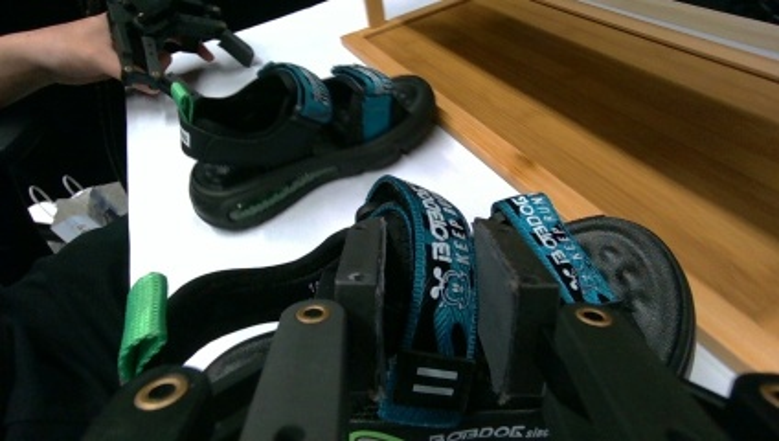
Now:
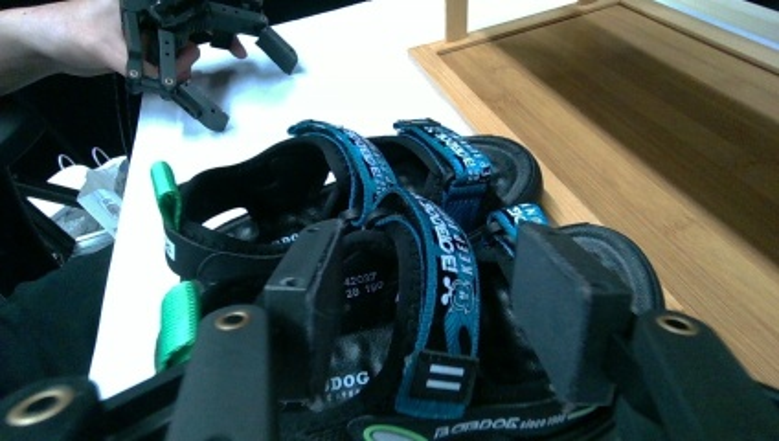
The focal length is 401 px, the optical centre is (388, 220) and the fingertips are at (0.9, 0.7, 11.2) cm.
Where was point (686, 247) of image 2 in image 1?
[530, 125]
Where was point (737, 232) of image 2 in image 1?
[563, 113]
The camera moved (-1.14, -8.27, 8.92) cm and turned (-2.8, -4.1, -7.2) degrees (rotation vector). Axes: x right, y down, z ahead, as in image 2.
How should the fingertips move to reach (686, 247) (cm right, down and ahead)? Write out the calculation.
In image 1: (530, 125)
Lens distortion: small
Without the rotation = (530, 125) rotated by (2.8, 4.1, 7.2) degrees = (578, 122)
Parallax in y = 122 − 247 = -125 px
Pixels from centre = 122 − 220 = -98 px
Depth = (focal length × move down − pixels from centre × move ahead) / parallax = (401 × (-8.27) − (-98) × 8.92) / (-125) = (-3316.27 − (-874.16)) / (-125) = -2442.11 / (-125) = 19.5 cm
Right of the camera = (x − centre x) × depth / focal length = (686 − 388) × 19.5 / 401 = 14.5 cm
Down from the camera = (y − centre y) × depth / focal length = (247 − 220) × 19.5 / 401 = 1.3 cm
Offset = (right, down, depth) − fingertips = (14.5, 1.3, 19.5) − (0.9, 0.7, 11.2) = (13.6, 0.6, 8.3) cm
Between the fingers? no
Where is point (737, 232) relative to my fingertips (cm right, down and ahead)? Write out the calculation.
In image 1: (563, 113)
Lens distortion: small
Without the rotation = (563, 113) rotated by (2.8, 4.1, 7.2) degrees = (615, 113)
Parallax in x = 615 − 737 = -122 px
Pixels from centre = 615 − 388 = 227 px
Depth = (focal length × move right − pixels from centre × move ahead) / parallax = (401 × (-1.14) − 227 × 8.92) / (-122) = (-457.14 − 2024.84) / (-122) = -2481.98 / (-122) = 20.3 cm
Right of the camera ≈ 17.9 cm
Down from the camera ≈ 0.6 cm
Offset = (right, down, depth) − fingertips = (17.9, 0.6, 20.3) − (0.9, 0.7, 11.2) = (17.0, -0.1, 9.1) cm
Between the fingers? no
